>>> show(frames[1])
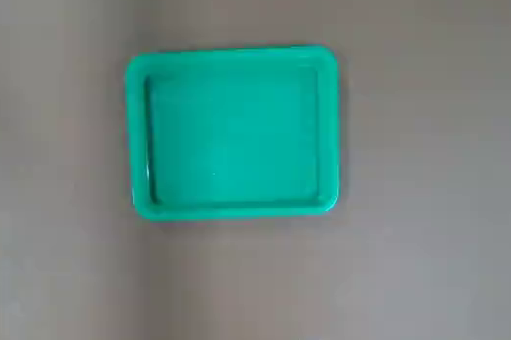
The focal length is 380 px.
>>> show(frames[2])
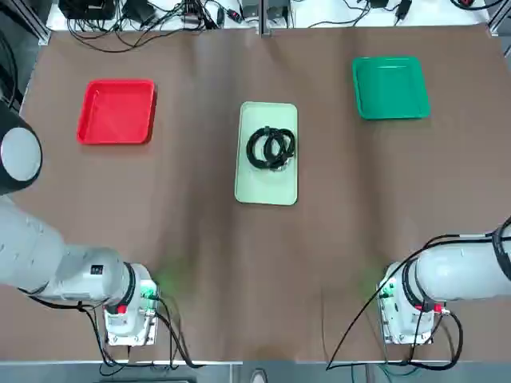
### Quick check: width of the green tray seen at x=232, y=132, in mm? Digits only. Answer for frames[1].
337

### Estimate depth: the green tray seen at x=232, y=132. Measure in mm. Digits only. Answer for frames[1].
622

